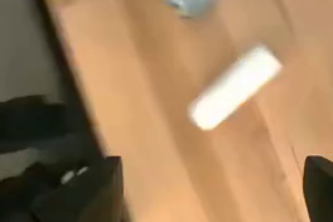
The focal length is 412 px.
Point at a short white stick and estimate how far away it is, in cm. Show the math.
Pixel: (235, 86)
Edges: (193, 122), (273, 53)
Size in pixels = sqrt((273 - 193)^2 + (122 - 53)^2) = 106 px
Real size: about 8.0 cm
Depth = focal length * real size / size in pixels = 412 * 8.0 / 106 = 31.1 cm
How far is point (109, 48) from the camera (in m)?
0.364
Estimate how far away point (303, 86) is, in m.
0.310
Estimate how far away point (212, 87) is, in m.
0.315
